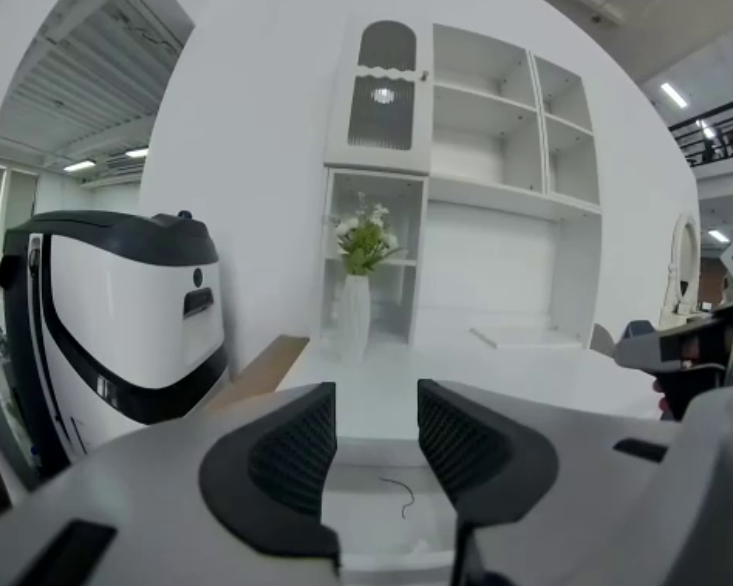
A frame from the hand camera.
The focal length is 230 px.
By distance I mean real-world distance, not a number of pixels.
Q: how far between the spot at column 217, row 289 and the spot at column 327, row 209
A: Approximately 459 mm
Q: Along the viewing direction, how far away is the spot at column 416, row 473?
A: Approximately 303 mm
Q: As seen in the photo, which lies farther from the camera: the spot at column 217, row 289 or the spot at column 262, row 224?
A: The spot at column 262, row 224
